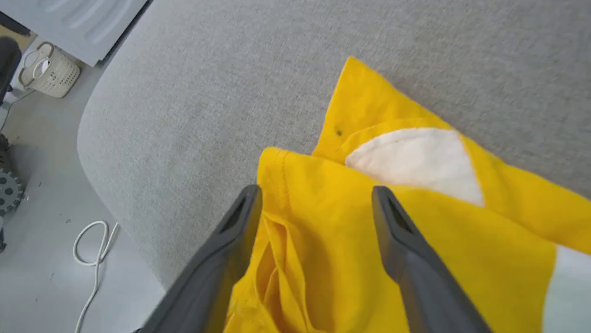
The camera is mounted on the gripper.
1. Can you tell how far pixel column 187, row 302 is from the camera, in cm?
approx. 6.5 centimeters
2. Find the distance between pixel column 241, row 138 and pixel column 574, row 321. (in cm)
approx. 20.4 centimeters
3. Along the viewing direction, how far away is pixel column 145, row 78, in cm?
approx. 31.8 centimeters
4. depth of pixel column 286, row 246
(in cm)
approx. 13.7 centimeters
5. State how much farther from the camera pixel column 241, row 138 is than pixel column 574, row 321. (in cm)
approx. 12.4 centimeters
